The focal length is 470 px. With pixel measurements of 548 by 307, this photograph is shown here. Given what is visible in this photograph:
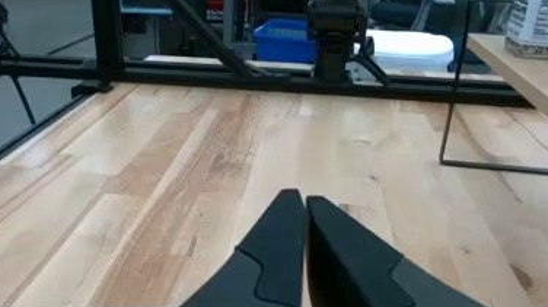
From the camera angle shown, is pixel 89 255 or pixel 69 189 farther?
pixel 69 189

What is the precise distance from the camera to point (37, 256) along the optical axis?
36.5cm

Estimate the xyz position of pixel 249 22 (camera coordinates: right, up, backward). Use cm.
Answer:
(-16.5, 90.0, -320.4)

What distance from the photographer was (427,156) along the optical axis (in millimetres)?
562

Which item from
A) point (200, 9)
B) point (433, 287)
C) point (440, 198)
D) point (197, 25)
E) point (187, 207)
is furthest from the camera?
point (200, 9)

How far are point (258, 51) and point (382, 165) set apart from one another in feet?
5.632

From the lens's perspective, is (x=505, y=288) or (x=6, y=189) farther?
(x=6, y=189)

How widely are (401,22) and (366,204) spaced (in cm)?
292.1

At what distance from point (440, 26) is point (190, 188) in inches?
102.66

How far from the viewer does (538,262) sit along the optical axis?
387 mm

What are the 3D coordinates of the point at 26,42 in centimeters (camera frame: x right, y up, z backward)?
(-216.6, 97.0, -402.2)

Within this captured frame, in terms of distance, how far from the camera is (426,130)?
63.3 centimetres

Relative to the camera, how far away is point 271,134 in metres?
0.602

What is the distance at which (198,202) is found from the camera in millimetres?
446

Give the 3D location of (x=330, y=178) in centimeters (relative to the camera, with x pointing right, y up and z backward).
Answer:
(5.9, -2.6, -50.3)

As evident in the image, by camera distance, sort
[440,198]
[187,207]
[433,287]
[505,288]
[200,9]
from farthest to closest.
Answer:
1. [200,9]
2. [440,198]
3. [187,207]
4. [505,288]
5. [433,287]

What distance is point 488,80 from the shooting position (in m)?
0.790

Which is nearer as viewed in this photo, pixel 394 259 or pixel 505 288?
pixel 394 259

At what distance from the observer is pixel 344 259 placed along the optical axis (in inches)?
2.93

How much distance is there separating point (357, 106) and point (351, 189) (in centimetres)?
25.3

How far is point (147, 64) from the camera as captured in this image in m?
0.808

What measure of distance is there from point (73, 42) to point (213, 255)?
4214mm

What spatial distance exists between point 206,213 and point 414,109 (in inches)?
16.02
